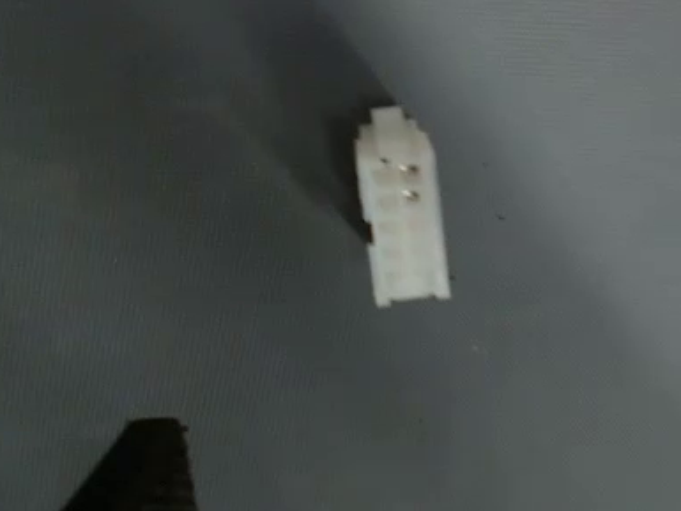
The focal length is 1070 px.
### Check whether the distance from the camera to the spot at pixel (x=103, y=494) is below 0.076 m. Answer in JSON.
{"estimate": false}

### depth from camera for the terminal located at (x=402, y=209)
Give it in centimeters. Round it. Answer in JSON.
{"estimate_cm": 17}

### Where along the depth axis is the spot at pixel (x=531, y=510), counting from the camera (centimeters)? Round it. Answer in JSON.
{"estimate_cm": 21}

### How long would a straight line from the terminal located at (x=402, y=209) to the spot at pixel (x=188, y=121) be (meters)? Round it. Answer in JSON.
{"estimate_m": 0.04}

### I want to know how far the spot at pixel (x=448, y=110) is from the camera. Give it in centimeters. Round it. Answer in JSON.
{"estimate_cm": 19}

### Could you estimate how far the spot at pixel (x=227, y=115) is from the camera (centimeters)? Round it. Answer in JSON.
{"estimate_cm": 19}

